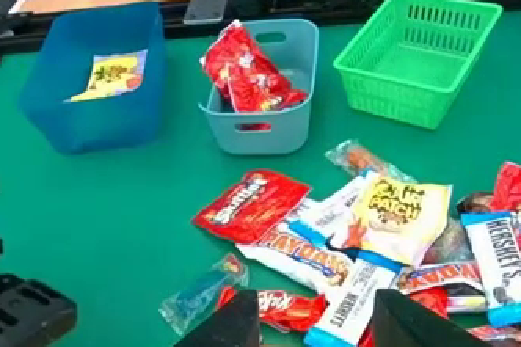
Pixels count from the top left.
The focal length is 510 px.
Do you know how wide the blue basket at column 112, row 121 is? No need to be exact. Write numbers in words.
fourteen centimetres
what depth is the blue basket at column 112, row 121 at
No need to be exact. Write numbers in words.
fifty centimetres
